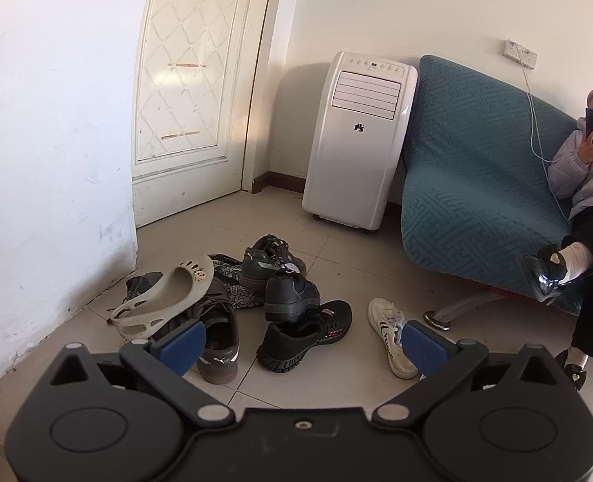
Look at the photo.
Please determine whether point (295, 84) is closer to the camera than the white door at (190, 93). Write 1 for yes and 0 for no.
0

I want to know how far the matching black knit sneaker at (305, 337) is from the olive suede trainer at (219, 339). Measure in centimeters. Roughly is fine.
Roughly 17 cm in a straight line.

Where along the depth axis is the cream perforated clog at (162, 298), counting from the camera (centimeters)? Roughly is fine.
Somewhere near 57 cm.

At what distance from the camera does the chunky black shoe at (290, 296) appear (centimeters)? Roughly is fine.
60 cm or so.

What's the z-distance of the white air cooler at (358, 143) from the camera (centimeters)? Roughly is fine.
108 cm.

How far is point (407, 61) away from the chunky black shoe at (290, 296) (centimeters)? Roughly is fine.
The distance is about 118 cm.

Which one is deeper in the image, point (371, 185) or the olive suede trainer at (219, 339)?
My answer is point (371, 185).

